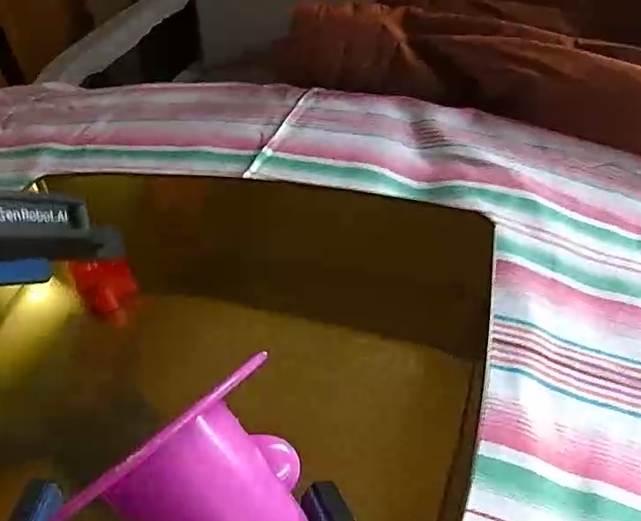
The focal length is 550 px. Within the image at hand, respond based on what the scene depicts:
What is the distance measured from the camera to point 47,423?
0.764 ft

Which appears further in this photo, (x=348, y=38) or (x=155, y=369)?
(x=348, y=38)

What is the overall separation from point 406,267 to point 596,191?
176 mm

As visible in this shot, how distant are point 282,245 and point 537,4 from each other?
0.490 m

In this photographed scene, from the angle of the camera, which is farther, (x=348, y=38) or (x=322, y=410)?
(x=348, y=38)

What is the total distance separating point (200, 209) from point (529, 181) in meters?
0.214

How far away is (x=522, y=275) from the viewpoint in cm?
28.3

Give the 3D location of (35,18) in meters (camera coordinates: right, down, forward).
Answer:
(-0.656, -0.639, 1.131)

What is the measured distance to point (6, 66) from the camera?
3.515 feet

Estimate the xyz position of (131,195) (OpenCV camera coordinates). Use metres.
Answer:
(-0.108, -0.039, 0.302)

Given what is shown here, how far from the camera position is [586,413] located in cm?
22.5

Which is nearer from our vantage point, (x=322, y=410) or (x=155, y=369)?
(x=322, y=410)

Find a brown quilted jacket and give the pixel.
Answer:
[564,49]

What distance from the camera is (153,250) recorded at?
31.8 centimetres

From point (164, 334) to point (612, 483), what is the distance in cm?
23.0

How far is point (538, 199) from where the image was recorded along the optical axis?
1.086ft

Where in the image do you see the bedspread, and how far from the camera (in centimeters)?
[626,482], 19.8 centimeters

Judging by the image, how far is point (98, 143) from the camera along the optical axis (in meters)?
0.441

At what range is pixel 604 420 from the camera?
0.221 meters

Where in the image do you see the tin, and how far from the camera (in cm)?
(361, 394), 23.7 cm
